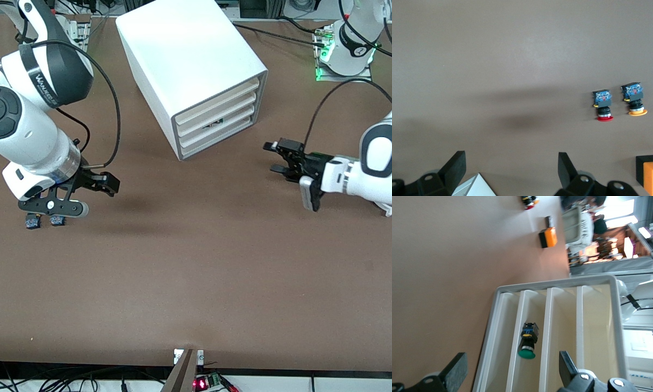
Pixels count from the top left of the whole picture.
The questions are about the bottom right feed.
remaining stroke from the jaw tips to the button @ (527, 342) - 7.2 inches
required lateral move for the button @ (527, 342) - Right
